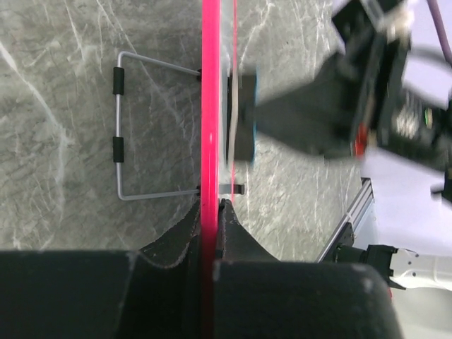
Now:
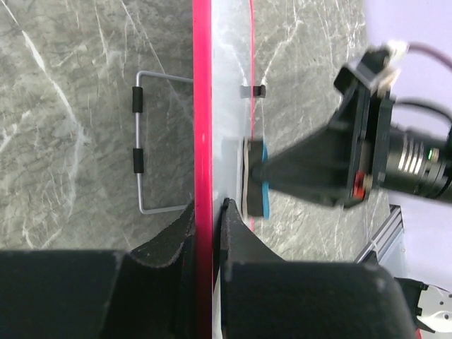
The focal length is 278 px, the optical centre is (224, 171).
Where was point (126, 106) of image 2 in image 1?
[108, 104]
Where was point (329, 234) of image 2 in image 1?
[309, 211]
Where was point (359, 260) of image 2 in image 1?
[336, 234]
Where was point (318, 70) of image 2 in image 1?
[291, 53]
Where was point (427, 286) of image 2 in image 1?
[397, 249]
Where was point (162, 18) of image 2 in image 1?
[135, 7]
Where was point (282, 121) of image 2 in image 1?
hidden
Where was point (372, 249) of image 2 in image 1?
[348, 221]
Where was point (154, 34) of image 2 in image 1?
[129, 25]
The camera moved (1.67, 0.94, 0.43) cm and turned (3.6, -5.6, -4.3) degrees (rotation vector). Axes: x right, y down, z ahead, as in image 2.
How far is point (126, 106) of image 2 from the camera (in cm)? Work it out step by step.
In image 1: (108, 104)
Lens distortion: small
Without the rotation = (108, 104) rotated by (-3.6, 5.6, 4.3) degrees = (144, 117)
Disparity in x = 144 − 126 = 18 px
Pixels from centre = 144 − 224 = -80 px
Depth = (focal length × move right − pixels from centre × move ahead) ÷ disparity = (278 × 1.67 − (-80) × 0.43) ÷ 18 = (464.26 − (-34.4)) ÷ 18 = 498.66 ÷ 18 = 27.7 cm
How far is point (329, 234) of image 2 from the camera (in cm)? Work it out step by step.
In image 1: (309, 211)
Lens distortion: small
Without the rotation = (309, 211) rotated by (-3.6, 5.6, 4.3) degrees = (337, 238)
Disparity in x = 337 − 329 = 8 px, too small to triangulate
Depth ≈ 54.7 cm
